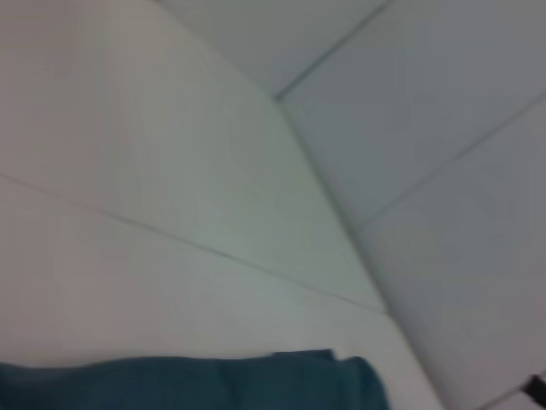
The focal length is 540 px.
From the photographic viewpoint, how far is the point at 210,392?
0.391m

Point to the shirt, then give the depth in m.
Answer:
(191, 387), 0.392 m

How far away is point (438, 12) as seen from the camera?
107.8cm

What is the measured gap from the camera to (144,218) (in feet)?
1.643

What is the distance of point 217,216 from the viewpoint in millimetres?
634

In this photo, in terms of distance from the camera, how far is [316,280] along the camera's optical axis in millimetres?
764

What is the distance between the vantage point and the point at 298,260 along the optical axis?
75.6cm

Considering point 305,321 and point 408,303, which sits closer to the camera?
point 305,321

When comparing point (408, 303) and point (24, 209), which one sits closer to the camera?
point (24, 209)

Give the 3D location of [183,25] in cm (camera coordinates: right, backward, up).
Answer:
(-16.7, -101.6, 33.4)

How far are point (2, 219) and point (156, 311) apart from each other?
5.25 inches

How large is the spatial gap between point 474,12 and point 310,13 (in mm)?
310

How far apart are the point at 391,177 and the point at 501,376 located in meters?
0.391

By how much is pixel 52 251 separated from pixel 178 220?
0.181m

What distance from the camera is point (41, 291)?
13.66 inches

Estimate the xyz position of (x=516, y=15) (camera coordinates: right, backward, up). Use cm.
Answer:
(43.5, -99.2, 34.0)

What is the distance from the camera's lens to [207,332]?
466 millimetres
